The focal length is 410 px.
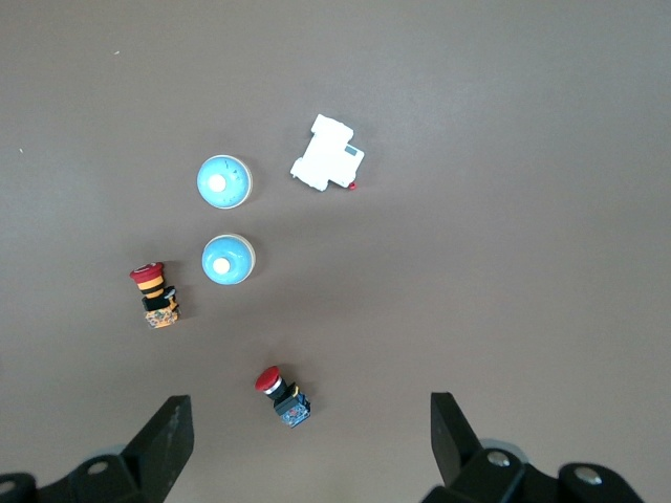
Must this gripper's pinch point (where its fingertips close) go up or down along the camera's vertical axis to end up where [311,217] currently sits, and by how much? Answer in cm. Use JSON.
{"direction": "up", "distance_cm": 10.4}

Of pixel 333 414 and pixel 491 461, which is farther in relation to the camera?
pixel 333 414

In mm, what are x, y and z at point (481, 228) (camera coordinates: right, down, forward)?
(182, -31, 511)

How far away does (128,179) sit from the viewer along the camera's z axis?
0.49 m

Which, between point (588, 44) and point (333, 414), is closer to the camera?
point (588, 44)

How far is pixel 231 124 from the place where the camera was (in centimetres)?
48.3

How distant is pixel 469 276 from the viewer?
0.52 m

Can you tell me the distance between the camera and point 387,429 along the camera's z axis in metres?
0.57

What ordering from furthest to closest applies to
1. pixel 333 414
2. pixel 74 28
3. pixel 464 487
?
pixel 333 414
pixel 74 28
pixel 464 487

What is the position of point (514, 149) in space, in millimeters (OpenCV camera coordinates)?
(215, -126, 491)

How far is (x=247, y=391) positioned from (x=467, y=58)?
1.662 feet

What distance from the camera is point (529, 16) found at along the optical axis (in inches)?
18.10

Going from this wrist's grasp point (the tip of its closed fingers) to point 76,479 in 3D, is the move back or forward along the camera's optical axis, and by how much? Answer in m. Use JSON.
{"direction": "back", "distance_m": 0.064}

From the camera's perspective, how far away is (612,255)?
1.707 ft

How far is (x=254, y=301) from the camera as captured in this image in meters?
0.53

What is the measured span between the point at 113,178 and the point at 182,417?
0.44 metres

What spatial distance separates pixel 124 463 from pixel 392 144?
44.3cm

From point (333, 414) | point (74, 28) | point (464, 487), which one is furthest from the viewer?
point (333, 414)

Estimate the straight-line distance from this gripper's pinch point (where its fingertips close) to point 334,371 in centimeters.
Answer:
40.0

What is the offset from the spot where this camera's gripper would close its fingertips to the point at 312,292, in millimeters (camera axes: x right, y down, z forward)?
(-21, -8, 363)

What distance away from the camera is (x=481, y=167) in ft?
1.62

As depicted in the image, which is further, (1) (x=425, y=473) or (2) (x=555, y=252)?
(1) (x=425, y=473)

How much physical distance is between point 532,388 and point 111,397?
583mm

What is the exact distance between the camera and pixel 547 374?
555 mm

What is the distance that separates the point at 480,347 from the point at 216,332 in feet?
1.16

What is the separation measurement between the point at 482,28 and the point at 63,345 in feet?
2.17

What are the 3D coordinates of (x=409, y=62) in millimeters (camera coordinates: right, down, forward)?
(83, -222, 469)
